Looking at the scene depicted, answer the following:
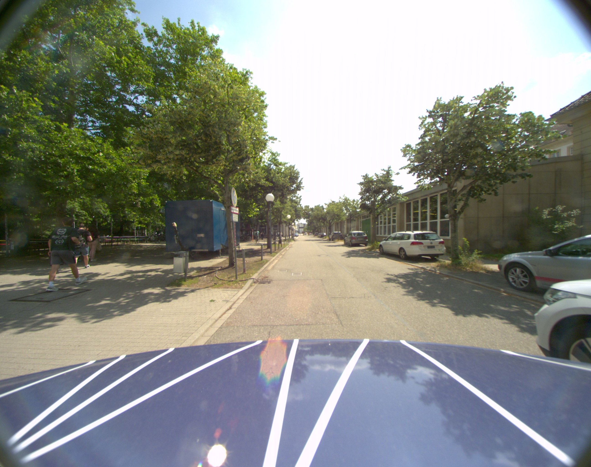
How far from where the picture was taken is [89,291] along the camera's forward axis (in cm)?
569

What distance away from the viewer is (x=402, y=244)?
1077cm

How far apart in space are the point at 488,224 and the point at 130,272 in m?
17.2

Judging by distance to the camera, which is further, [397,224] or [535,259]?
[397,224]

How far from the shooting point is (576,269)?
3822 millimetres

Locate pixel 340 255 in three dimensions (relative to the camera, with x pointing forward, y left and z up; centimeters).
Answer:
(1469, -307, -139)

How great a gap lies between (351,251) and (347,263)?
6733 mm

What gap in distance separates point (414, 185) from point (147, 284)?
1203 cm

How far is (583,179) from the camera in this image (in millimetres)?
10948

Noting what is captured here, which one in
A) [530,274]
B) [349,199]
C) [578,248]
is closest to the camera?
[578,248]

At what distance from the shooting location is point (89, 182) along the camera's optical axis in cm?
1027

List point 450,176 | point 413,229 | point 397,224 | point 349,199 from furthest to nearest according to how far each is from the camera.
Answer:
point 349,199, point 397,224, point 413,229, point 450,176

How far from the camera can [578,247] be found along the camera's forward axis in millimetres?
3947

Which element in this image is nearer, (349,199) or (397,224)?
(397,224)

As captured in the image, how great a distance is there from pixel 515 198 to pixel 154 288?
674 inches

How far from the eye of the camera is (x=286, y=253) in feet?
53.6

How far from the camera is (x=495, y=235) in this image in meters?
11.3

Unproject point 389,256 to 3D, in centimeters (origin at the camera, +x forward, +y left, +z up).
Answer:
(1324, -590, -132)

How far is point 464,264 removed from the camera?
25.4 feet

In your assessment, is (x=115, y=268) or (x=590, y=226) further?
(x=590, y=226)

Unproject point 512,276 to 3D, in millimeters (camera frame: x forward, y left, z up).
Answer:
(4968, -5164, -966)

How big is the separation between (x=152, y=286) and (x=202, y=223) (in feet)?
15.3

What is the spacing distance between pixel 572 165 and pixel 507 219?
4330 millimetres
